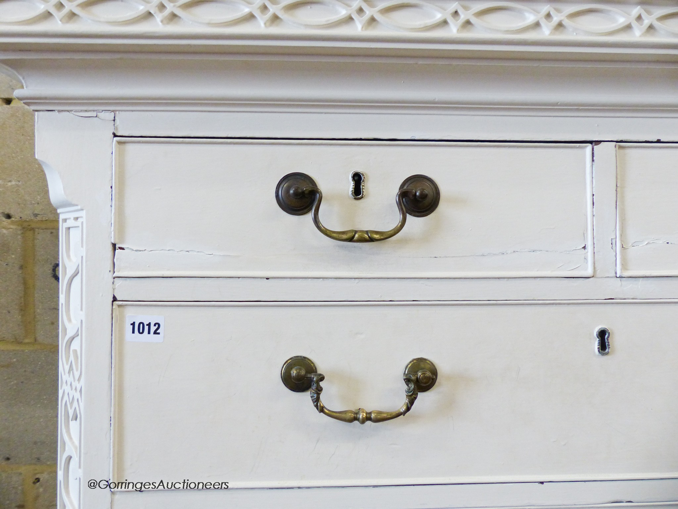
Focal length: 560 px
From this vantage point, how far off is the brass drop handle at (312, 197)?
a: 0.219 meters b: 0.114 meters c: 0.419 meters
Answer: c
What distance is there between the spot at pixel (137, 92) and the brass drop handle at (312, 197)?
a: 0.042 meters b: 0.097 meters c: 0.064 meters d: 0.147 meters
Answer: d
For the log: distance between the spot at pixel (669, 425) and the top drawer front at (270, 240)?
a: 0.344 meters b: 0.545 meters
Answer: a
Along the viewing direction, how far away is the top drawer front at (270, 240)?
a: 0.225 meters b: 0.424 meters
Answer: b
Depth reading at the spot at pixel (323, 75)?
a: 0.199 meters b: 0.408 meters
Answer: b
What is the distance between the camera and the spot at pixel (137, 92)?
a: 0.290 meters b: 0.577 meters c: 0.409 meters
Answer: c
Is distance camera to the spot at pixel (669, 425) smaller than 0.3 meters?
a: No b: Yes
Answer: a
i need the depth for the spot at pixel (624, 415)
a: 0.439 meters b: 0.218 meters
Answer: a
